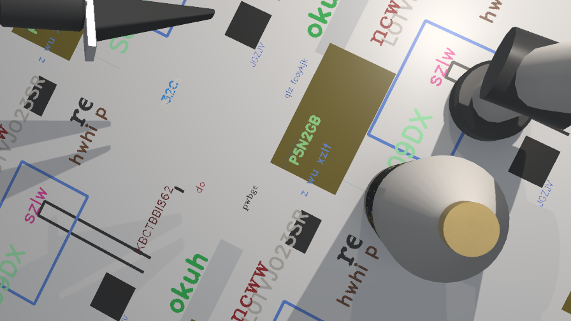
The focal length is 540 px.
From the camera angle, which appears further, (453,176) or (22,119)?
(22,119)

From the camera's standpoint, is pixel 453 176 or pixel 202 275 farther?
pixel 202 275

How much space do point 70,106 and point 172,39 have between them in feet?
0.48

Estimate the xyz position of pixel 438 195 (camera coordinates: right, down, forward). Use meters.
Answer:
(0.094, 0.022, 0.330)

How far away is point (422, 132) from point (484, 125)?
0.07 metres

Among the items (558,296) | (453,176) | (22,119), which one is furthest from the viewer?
(22,119)

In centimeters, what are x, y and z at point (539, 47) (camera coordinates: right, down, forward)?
(19.8, -8.8, 42.1)

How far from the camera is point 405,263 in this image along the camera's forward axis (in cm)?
36.7

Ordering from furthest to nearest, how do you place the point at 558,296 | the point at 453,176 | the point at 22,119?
1. the point at 22,119
2. the point at 558,296
3. the point at 453,176

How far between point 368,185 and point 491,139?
0.459 feet

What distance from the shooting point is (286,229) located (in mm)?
615

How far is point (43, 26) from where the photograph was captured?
0.37 m

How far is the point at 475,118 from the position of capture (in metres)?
0.56

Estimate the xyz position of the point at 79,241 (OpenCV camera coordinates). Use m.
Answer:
(-0.245, 0.096, 0.639)

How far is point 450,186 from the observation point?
0.33 metres

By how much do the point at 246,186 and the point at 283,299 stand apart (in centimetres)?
13.5

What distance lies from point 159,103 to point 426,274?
393mm

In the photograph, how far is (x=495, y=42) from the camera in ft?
1.97

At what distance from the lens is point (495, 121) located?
560 mm

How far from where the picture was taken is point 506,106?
44.6 centimetres

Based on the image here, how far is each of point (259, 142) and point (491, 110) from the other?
251 millimetres

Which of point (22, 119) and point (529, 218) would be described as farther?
point (22, 119)

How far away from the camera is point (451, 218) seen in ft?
0.97
